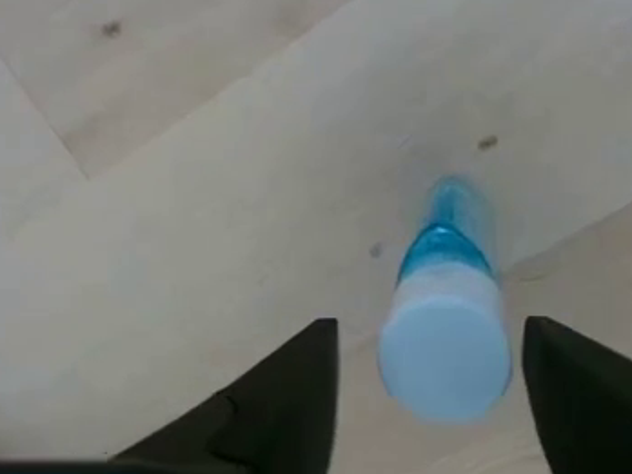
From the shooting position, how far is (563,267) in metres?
0.179

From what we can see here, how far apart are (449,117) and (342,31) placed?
0.040 meters

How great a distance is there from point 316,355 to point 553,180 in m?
0.117

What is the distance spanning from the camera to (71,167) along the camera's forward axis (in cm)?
19.9

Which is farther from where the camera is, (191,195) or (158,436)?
(191,195)

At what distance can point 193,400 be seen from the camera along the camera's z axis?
21.5 centimetres

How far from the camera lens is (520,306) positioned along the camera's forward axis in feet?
0.605

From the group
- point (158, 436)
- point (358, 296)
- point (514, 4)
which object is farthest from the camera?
point (358, 296)

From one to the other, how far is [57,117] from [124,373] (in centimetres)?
9.1

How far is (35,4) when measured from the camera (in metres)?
0.186

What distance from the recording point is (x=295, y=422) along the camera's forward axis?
0.073m

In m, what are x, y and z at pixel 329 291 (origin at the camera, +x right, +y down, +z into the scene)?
(0.005, 0.018, 0.195)

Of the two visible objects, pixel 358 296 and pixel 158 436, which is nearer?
pixel 158 436

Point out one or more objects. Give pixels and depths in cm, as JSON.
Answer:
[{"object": "white cap", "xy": [442, 329], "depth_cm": 10.2}]

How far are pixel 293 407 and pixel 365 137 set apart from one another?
120mm

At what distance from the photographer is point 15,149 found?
0.658 feet

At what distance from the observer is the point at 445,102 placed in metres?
0.172

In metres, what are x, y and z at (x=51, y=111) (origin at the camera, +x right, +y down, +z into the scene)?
(-0.083, -0.040, 0.195)
